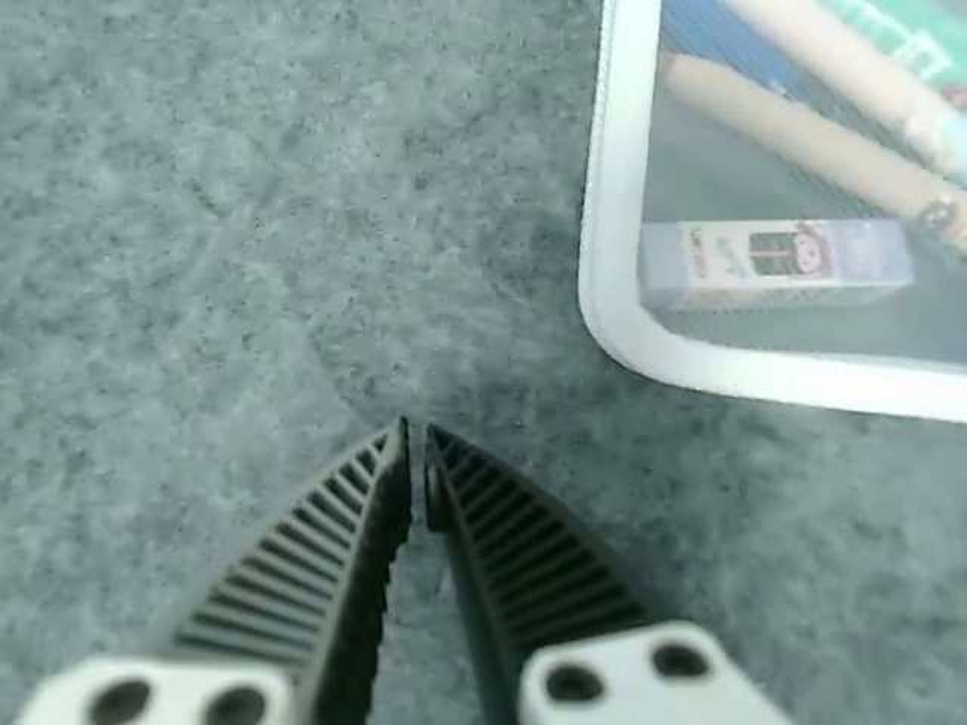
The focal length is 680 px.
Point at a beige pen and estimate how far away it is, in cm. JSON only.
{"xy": [783, 127], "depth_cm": 15.8}
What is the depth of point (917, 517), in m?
0.145
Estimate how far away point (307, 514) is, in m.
0.104
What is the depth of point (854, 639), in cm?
14.0
